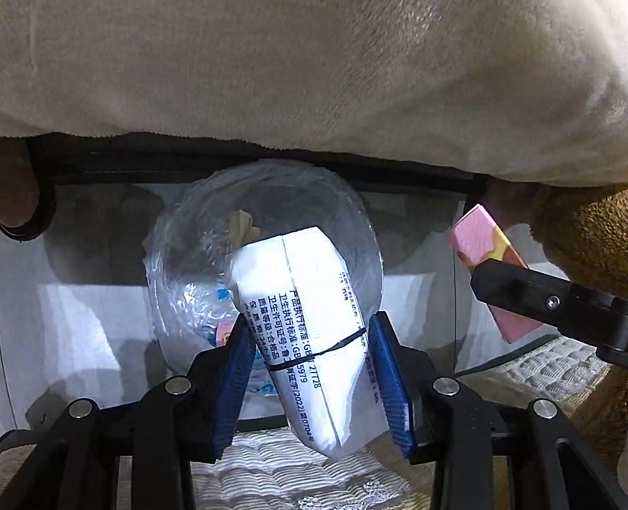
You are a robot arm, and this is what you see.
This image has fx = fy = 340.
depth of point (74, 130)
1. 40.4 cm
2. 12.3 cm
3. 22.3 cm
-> 2
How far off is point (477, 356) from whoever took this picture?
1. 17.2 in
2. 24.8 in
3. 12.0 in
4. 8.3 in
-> 2
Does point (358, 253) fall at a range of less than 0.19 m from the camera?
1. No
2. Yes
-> 1
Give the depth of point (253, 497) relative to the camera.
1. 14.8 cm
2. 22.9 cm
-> 2
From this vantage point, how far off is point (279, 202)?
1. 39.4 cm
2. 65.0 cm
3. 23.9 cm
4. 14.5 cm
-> 1
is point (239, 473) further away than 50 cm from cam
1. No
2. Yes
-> 1
